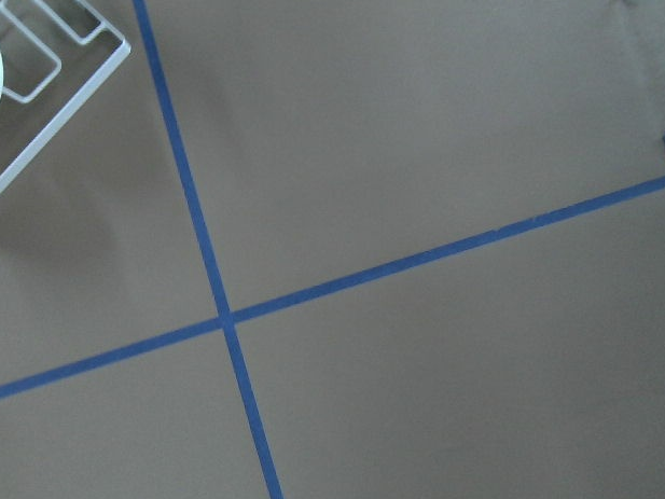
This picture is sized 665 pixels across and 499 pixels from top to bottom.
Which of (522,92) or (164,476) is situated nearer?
(164,476)

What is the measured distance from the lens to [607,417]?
1.334 feet

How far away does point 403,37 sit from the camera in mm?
429

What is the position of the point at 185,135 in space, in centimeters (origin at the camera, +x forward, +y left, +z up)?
(41.6, 12.2, 9.5)

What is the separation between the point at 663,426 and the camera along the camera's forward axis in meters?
0.41

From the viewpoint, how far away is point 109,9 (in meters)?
0.42

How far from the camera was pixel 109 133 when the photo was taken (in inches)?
16.27

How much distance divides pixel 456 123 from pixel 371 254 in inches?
5.22

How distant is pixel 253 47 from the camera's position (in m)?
0.42

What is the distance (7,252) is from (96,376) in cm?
12.4

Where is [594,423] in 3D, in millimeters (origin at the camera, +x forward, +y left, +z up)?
(406, -212, -141)

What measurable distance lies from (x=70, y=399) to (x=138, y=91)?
256 millimetres

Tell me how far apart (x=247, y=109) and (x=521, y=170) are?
0.23 m

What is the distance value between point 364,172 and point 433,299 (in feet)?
0.39

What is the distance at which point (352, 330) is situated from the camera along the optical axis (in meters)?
0.41

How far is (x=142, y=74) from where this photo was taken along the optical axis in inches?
16.47

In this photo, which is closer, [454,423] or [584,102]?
[454,423]

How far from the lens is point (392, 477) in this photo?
1.304ft

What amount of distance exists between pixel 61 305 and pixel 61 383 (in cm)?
6.1

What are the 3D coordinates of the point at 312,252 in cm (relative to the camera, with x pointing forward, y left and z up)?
(41.0, 1.7, -0.3)

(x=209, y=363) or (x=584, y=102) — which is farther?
(x=584, y=102)
